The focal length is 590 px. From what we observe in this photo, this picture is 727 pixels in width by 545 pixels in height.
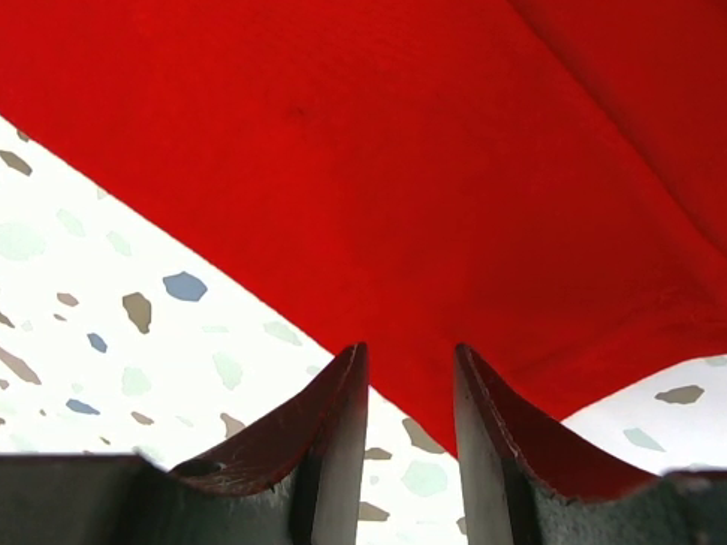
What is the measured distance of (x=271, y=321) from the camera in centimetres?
19.5

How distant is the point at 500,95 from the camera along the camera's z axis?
0.13 metres

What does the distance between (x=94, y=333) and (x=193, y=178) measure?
9.3 cm

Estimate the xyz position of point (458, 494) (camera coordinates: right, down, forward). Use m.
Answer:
(0.037, 0.087, 0.224)

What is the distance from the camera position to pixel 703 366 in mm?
155

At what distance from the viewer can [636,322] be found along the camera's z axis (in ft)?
0.50

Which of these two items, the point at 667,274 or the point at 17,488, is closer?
the point at 17,488

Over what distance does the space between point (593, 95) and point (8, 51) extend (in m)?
0.14

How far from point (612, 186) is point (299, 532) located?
10.7 cm

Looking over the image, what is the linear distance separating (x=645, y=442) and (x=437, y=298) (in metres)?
0.08

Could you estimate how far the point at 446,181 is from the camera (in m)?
0.15

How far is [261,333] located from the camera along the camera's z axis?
0.656 ft

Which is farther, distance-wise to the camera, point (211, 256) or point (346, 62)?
point (211, 256)

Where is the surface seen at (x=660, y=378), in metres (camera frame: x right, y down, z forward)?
(0.086, 0.031, 0.162)

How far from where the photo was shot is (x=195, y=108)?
0.502ft

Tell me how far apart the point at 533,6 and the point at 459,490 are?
0.17m

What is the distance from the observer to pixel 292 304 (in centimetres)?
18.4

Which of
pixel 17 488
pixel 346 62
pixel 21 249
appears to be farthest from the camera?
pixel 21 249

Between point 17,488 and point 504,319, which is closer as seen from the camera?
point 17,488

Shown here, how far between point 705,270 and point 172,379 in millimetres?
186

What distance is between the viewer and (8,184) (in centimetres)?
19.1

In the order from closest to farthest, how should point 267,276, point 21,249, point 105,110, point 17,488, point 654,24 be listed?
point 17,488 < point 654,24 < point 105,110 < point 267,276 < point 21,249

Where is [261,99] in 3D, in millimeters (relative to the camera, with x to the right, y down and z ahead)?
(-25, -42, 147)
